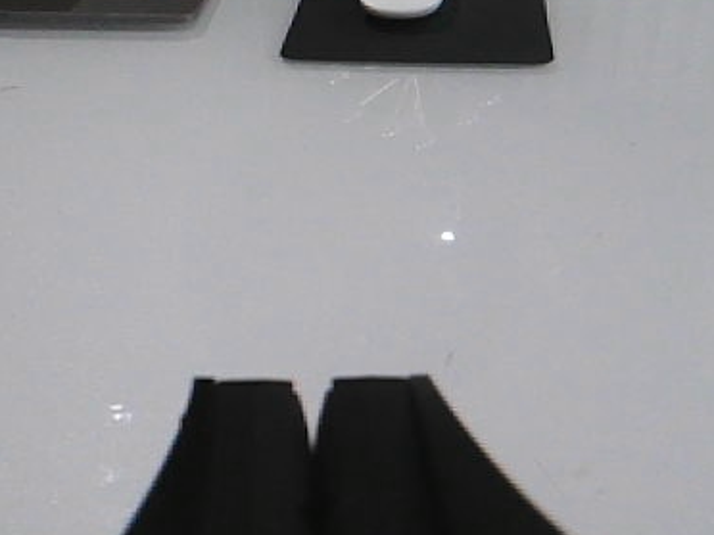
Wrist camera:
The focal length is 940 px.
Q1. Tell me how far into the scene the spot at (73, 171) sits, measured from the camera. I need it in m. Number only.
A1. 0.466

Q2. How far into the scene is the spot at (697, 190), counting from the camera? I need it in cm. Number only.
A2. 44.8

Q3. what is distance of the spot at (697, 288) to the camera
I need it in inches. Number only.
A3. 15.4

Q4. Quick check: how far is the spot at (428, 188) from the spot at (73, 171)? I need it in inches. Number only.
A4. 7.0

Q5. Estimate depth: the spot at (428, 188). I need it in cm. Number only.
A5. 45.1

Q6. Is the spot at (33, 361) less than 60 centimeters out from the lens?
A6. Yep.

